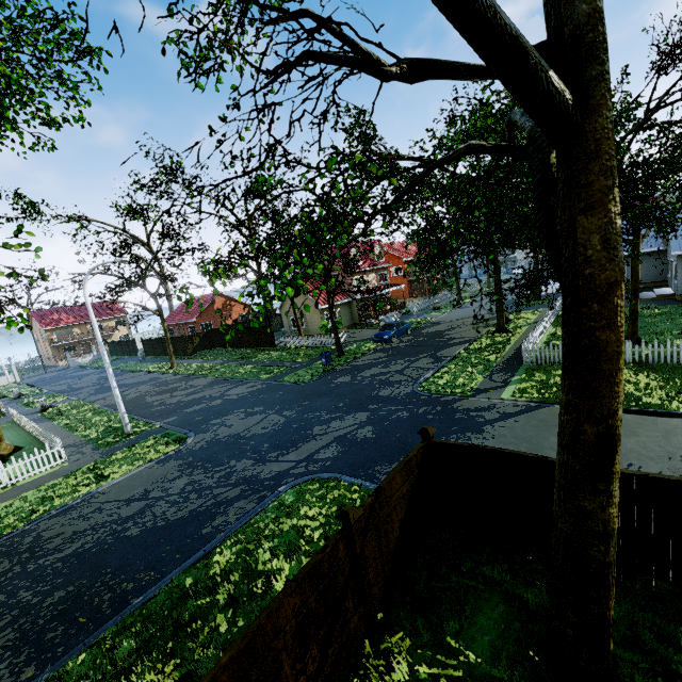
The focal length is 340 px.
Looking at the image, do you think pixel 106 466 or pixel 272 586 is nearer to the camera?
pixel 272 586

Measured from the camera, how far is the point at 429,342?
25688mm

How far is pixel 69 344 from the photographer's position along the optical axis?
6094 centimetres

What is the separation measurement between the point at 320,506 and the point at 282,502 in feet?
4.03

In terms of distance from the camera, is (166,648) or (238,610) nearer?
(166,648)

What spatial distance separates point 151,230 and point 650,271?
242 feet

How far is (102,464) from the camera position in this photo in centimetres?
1446

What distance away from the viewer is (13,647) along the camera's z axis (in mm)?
6773

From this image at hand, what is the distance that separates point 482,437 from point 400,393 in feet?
18.2

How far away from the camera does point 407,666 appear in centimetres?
515

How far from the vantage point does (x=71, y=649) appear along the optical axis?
653 centimetres

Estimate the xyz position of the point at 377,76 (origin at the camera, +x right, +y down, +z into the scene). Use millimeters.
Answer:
(409, -2942, 3789)

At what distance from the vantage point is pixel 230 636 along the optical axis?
238 inches

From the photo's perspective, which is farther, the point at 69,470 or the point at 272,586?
the point at 69,470

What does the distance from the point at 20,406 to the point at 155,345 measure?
55.2ft

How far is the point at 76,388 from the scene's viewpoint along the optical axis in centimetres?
3403

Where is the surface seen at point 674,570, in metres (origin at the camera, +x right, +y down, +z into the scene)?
(5.13, 3.54, 5.25)

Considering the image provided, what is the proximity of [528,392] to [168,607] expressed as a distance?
13485 millimetres

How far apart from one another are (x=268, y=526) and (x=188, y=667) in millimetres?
3306

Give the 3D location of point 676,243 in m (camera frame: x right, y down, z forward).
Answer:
(22.34, -6.50, 22.73)

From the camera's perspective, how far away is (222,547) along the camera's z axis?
8398 mm

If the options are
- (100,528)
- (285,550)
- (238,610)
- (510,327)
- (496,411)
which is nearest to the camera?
(238,610)

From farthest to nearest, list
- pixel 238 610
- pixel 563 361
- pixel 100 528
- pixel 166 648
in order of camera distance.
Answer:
1. pixel 100 528
2. pixel 238 610
3. pixel 166 648
4. pixel 563 361
